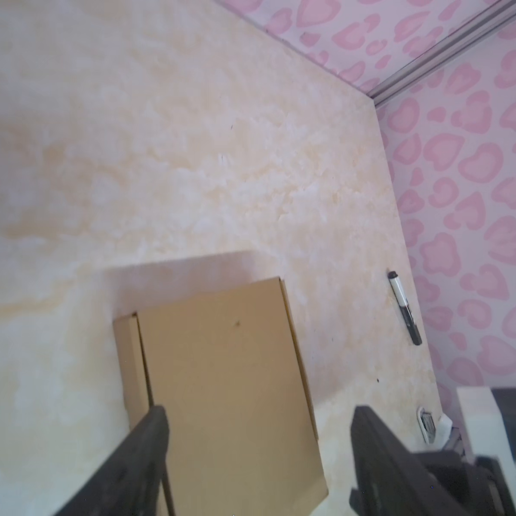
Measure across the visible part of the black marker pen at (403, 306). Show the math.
Actual size ≈ 15.1 cm
Edges: (390, 271), (418, 345)
Size in pixels = √((418 - 390)² + (345 - 271)²) = 79 px
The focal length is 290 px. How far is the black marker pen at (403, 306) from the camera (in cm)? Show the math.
Depth = focal length · actual size / size in pixels = 290 · 15.1 / 79 = 55.4 cm
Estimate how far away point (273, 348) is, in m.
0.27
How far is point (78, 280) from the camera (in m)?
0.23
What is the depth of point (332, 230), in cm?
46.1
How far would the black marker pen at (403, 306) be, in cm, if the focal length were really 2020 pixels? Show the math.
Depth = focal length · actual size / size in pixels = 2020 · 15.1 / 79 = 386.1 cm
